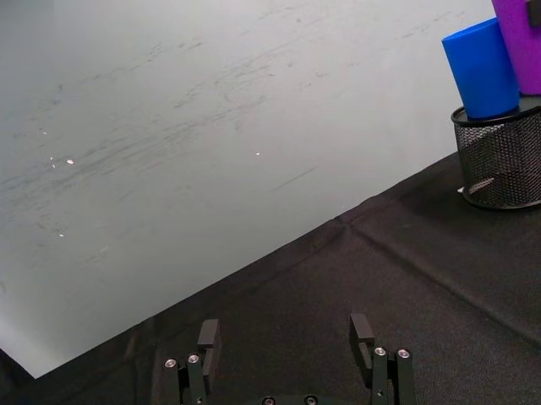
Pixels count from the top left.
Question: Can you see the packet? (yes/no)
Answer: no

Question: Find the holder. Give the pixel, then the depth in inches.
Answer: <500, 160>, 12.4 inches

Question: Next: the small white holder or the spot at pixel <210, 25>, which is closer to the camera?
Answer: I can't tell, because I don't see any small white holder.

